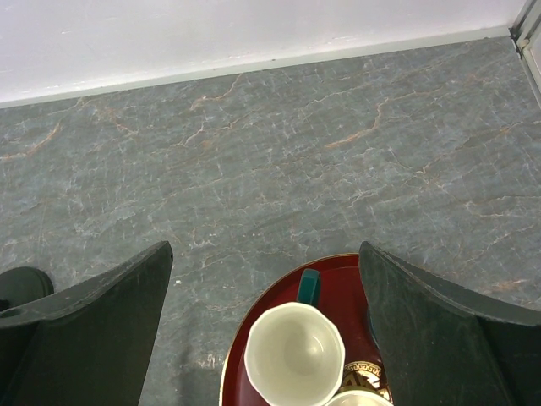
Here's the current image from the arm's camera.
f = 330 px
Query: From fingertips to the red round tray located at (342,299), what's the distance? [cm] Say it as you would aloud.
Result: Twenty-seven centimetres.
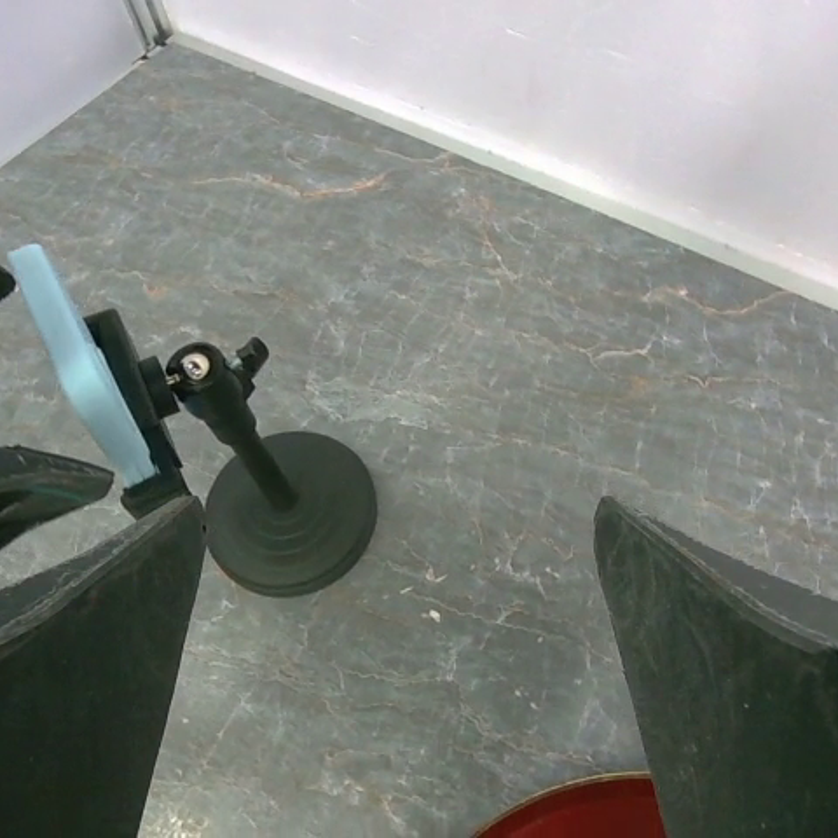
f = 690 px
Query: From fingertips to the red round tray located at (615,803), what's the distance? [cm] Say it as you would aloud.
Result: Twenty-eight centimetres.
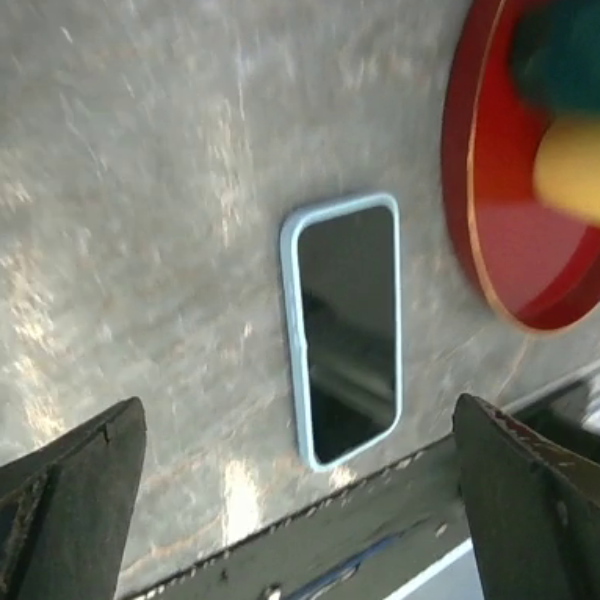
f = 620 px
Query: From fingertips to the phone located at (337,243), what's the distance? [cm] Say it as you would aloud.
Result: Eighteen centimetres.
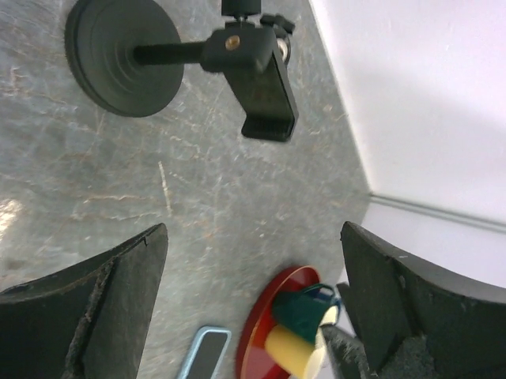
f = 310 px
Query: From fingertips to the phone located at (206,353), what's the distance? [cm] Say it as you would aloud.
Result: Forty-one centimetres.
